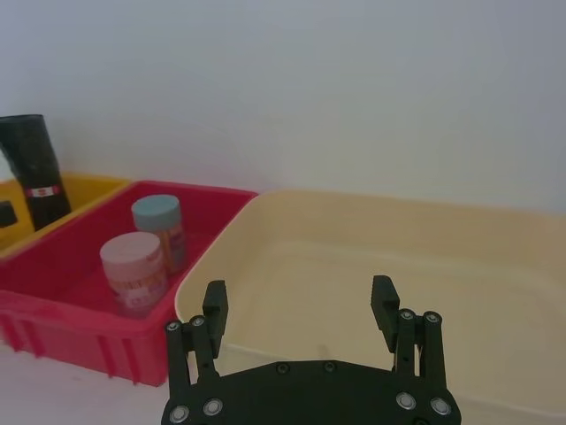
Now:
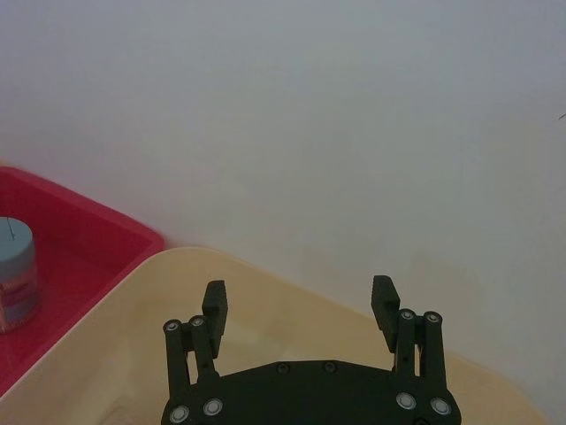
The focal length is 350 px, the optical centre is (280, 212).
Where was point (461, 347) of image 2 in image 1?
[486, 187]
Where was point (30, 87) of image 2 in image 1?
[149, 120]
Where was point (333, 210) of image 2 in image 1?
[362, 120]
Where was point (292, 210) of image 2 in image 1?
[336, 133]
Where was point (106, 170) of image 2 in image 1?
[205, 161]
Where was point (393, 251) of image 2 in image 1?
[411, 132]
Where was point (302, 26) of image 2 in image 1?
[308, 10]
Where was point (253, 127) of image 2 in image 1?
[296, 85]
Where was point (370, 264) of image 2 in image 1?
[400, 149]
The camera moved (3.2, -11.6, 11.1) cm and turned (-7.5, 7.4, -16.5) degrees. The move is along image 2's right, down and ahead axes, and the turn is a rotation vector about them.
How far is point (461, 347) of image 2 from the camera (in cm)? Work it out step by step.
In image 1: (486, 187)
Lens distortion: small
With the camera's turn undone = (486, 187) rotated by (7.5, -7.4, 16.5) degrees = (436, 194)
Disparity in y = 194 - 347 = -153 px
Pixels from centre = 194 - 212 = -18 px
Depth = (focal length * move down - pixels from centre * move ahead) / disparity = (350 * (-11.6) - (-18) * 11.1) / (-153) = (-4060 - (-199.8)) / (-153) = -3860.2 / (-153) = 25.2 cm
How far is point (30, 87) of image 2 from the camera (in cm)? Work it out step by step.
In image 1: (149, 120)
Lens distortion: small
With the camera's turn undone = (149, 120) rotated by (7.5, -7.4, 16.5) degrees = (129, 18)
Disparity in x = 129 - 30 = 99 px
Pixels from centre = 129 - 280 = -151 px
Depth = (focal length * move right - pixels from centre * move ahead) / disparity = (350 * 3.2 - (-151) * 11.1) / 99 = (1120 - (-1676.1)) / 99 = 2796.1 / 99 = 28.2 cm
